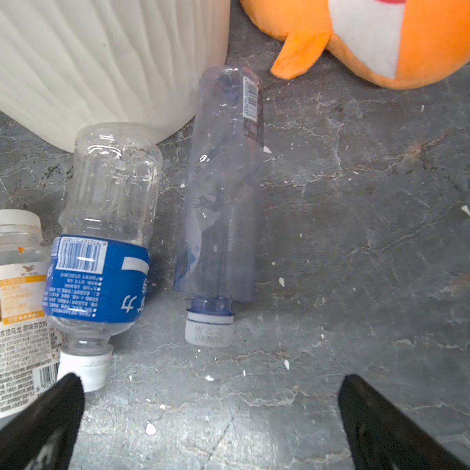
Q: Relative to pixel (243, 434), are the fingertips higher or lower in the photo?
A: The fingertips are higher in the photo.
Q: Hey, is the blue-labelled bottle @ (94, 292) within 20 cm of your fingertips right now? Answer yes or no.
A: Yes.
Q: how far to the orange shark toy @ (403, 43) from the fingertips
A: 21.3 cm away.
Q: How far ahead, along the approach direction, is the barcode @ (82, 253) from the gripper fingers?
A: About 7.5 cm.
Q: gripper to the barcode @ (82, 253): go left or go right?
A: For the barcode @ (82, 253), it's left.
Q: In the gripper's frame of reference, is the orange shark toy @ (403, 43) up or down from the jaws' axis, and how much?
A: Shift 11.4 cm up.
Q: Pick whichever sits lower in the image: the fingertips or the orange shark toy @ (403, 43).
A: In the image, the fingertips appear lower than the orange shark toy @ (403, 43).
